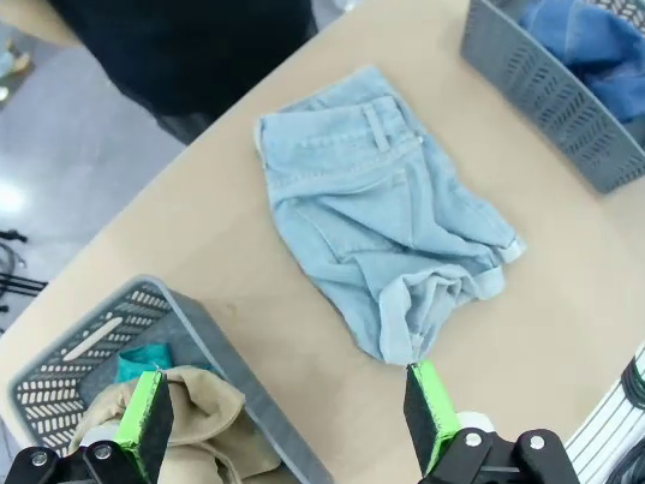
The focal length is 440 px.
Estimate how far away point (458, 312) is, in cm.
44.3
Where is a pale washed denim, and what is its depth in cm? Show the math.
Pixel: (376, 217)
Edge pixels: (286, 109), (454, 308)
Size in pixels = sqrt((454 - 286)^2 + (308 - 109)^2) = 260 px
True size: about 27.6 cm
Depth = focal length * true size / size in pixels = 440 * 27.6 / 260 = 46.7 cm
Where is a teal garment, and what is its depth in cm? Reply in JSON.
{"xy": [149, 357], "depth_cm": 47.1}
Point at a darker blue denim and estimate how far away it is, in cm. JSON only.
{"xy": [597, 45], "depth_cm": 34.0}
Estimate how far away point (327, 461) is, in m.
0.43
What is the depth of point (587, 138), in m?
0.39
